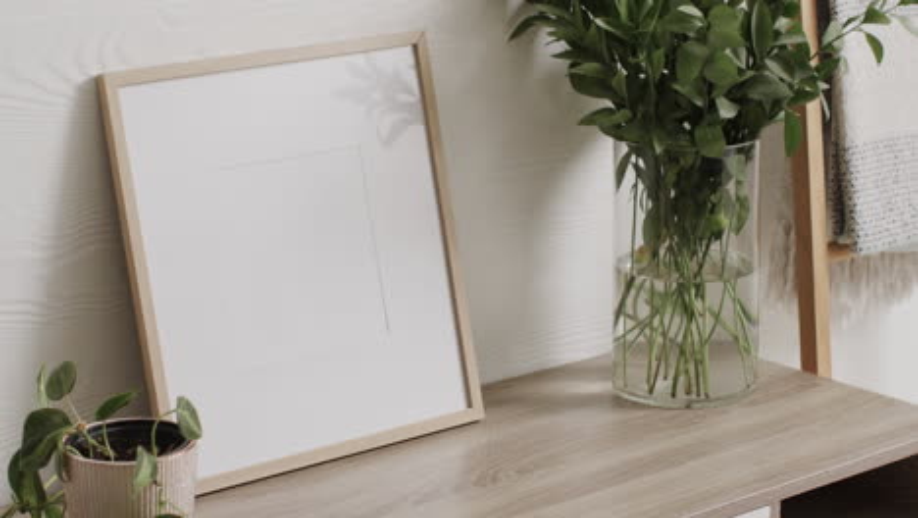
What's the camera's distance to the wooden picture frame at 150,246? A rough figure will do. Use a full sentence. The wooden picture frame at 150,246 is at a depth of 184 cm.
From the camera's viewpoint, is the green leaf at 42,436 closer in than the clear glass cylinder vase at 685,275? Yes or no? Yes
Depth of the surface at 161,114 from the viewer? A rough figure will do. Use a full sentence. In this image, the depth of the surface at 161,114 is roughly 184 cm.
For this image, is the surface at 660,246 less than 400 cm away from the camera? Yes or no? Yes
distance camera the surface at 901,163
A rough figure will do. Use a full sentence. Measured from the camera, the surface at 901,163 is 225 cm away.
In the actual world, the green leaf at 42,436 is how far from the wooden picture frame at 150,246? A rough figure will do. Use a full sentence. The wooden picture frame at 150,246 lies at a distance from the green leaf at 42,436 of about 27 cm.
